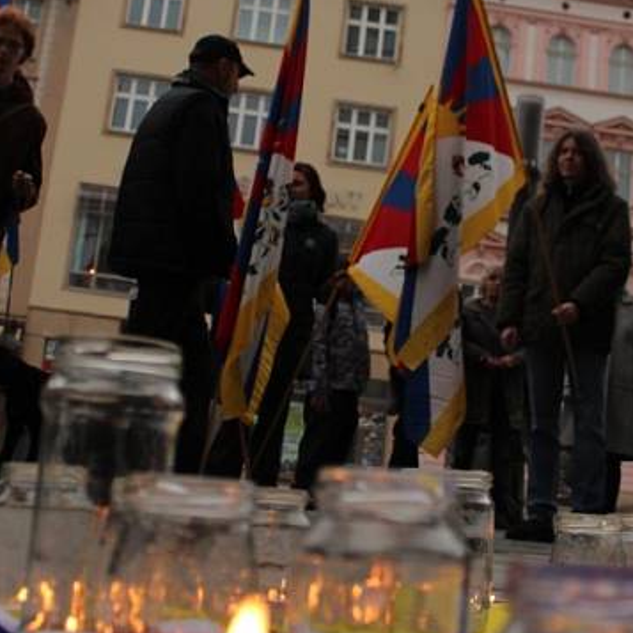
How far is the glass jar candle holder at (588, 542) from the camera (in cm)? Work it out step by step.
Opposite edges: (552, 545), (623, 545)
Real span ≈ 13.3 cm
Apparent span = 623 − 552 = 71 px
Focal length ≈ 1260 px
Depth = focal length × real span ÷ apparent span = 1260 × 13.3 ÷ 71 = 236.0 cm
